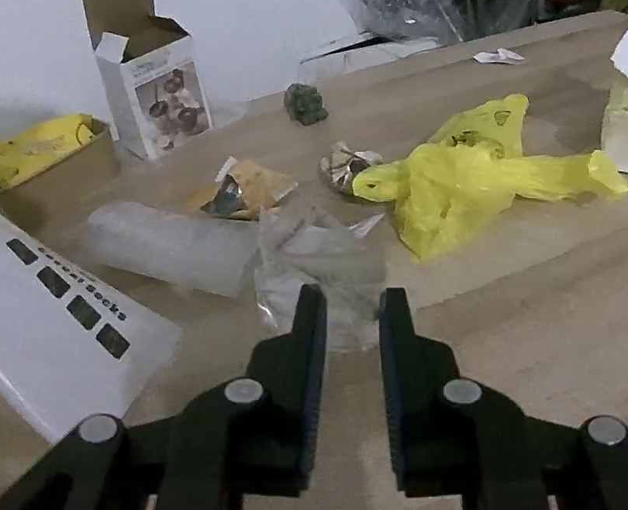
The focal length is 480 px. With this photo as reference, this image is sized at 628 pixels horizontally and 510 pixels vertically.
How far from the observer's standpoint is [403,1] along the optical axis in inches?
29.45

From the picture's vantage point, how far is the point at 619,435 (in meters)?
0.065

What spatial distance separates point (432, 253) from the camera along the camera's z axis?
292 mm

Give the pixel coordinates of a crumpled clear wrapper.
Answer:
(319, 269)

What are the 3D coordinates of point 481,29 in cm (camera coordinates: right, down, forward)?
(28.4, -37.6, 70.0)

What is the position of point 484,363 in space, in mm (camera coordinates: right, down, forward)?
(83, 56, 223)

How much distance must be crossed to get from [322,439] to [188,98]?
42.1 centimetres

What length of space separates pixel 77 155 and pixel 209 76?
1.326 feet

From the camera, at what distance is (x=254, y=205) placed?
1.171 feet

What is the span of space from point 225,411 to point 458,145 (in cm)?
26.3

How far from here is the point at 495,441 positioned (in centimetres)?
6.9

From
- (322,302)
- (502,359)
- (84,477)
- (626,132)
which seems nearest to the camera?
(84,477)

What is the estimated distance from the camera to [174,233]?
1.049 ft

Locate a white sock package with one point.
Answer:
(48,315)

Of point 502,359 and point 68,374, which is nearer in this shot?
point 68,374

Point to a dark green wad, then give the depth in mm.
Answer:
[308,104], 492 mm

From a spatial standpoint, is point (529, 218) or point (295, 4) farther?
point (295, 4)

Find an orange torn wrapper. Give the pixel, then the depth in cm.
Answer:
[246,191], 35.1 cm

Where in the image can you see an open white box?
[153,91]

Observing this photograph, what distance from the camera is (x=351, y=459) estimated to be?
8.02 inches

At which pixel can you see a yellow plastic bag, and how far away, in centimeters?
[459, 184], 27.7 centimeters

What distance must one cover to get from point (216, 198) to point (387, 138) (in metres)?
0.177

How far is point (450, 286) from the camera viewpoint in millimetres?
271
